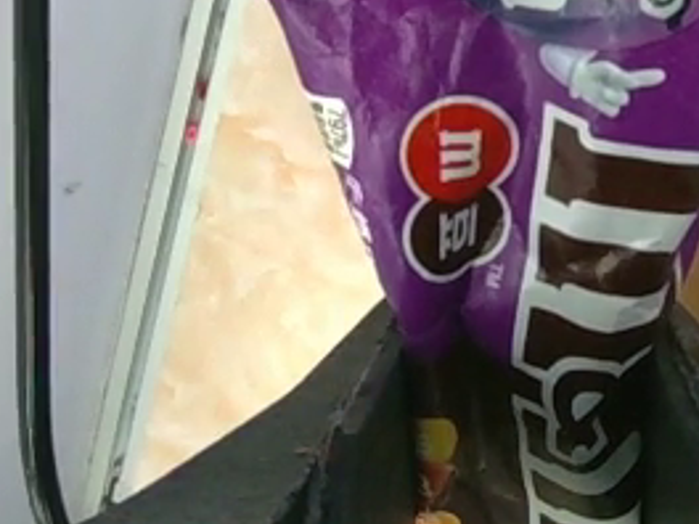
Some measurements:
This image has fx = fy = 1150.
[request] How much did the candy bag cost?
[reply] Can't tell from the photo.
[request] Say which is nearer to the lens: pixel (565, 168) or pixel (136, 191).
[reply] Pixel (565, 168)
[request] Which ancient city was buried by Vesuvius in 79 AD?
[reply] Pompeii.
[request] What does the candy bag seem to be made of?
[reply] Thin, shiny plastic film.
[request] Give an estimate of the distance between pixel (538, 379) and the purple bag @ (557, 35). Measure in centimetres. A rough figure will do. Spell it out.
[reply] Four centimetres
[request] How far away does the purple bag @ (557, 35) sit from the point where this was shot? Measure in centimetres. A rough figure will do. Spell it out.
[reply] Ten centimetres
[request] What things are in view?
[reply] A purple M&M's bag, dark gripper fingers, a pale marbled surface, and a white panel with a black edge.
